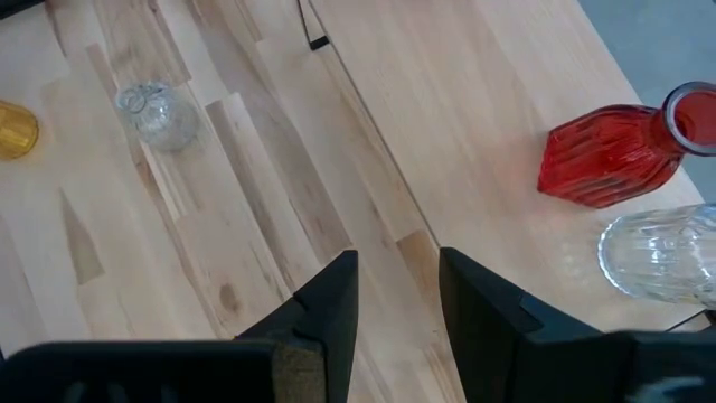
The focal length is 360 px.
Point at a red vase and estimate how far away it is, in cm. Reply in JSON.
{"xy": [615, 151], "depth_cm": 21.4}
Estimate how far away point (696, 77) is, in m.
1.307
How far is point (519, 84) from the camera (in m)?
0.289
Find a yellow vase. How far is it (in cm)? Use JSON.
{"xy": [18, 121], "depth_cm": 41.4}
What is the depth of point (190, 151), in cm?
43.2
